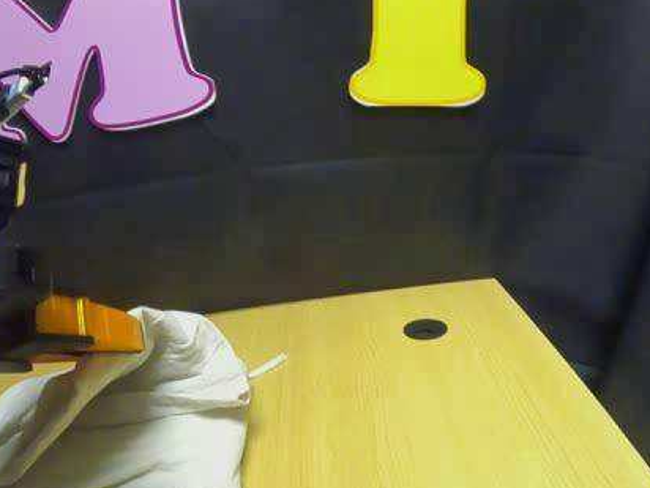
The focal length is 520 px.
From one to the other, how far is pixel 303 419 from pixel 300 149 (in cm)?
36.1

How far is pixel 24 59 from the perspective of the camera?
1.713ft

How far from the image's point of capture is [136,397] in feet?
1.295

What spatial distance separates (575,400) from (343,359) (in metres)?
0.264

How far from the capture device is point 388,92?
1.896 feet

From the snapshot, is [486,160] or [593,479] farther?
[486,160]

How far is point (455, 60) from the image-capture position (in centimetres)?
55.8

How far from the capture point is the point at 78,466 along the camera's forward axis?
0.371 m

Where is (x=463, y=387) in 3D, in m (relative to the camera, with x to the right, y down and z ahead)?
(0.138, 0.159, 0.470)

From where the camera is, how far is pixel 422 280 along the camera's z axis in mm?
721

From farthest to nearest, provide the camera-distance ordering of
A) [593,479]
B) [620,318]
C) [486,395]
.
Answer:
[620,318] → [486,395] → [593,479]

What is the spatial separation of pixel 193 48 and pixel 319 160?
0.225 m

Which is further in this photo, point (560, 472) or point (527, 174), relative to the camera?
point (527, 174)

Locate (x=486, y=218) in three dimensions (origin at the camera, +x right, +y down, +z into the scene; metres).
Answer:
(0.218, -0.046, 0.671)

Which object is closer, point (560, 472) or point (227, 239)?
point (560, 472)

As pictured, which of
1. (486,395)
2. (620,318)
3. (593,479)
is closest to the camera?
(593,479)

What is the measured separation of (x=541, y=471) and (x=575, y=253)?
40.8cm

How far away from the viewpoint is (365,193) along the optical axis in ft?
2.128

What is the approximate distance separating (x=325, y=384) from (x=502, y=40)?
503 mm

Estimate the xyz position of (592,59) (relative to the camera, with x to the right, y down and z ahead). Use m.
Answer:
(0.321, -0.293, 0.545)

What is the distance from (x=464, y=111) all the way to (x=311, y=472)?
49.3 centimetres

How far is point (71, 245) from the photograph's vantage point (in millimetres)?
653

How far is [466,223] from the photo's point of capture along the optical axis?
2.210 ft
